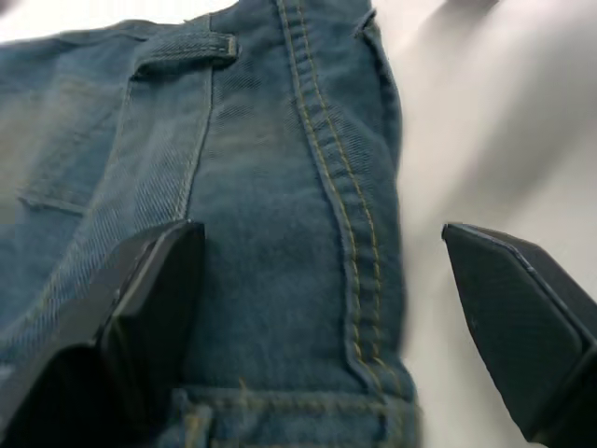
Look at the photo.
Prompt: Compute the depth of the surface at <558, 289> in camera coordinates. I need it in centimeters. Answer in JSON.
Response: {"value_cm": 6.2}

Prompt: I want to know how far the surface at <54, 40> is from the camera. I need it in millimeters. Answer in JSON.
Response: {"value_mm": 189}

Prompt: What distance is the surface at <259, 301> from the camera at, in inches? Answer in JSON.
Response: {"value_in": 3.6}

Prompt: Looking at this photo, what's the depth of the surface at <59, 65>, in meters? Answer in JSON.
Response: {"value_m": 0.182}

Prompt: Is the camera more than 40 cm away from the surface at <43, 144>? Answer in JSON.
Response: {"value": false}

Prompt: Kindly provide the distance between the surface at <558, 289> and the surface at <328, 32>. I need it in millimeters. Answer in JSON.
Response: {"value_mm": 131}

